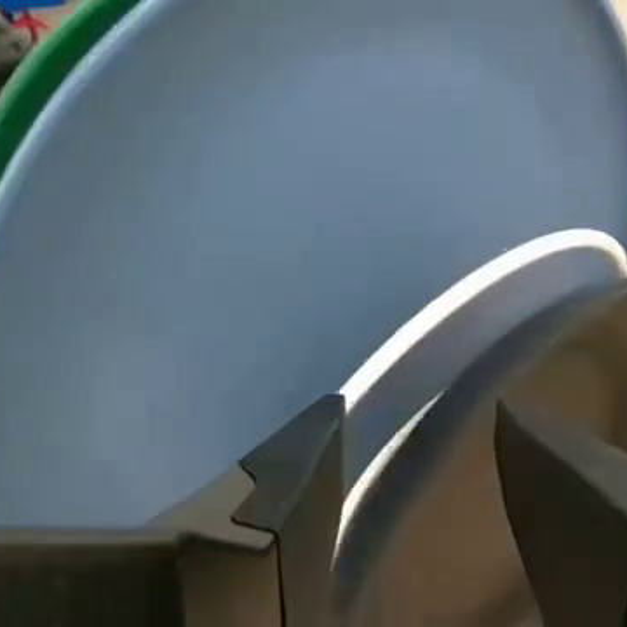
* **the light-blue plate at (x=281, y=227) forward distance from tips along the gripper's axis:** 4cm
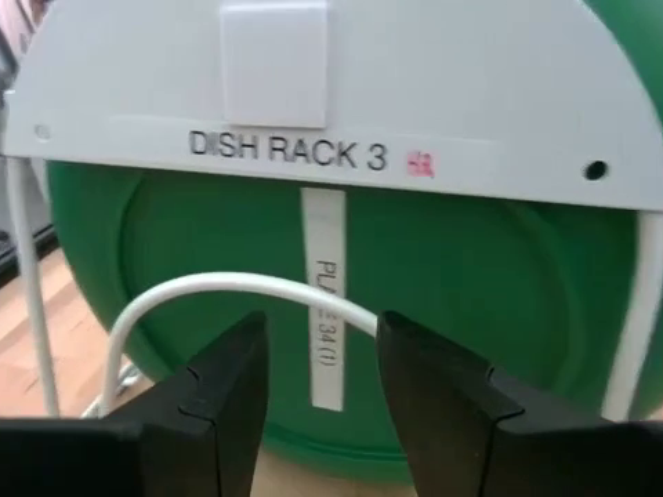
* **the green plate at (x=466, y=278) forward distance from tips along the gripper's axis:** 2cm
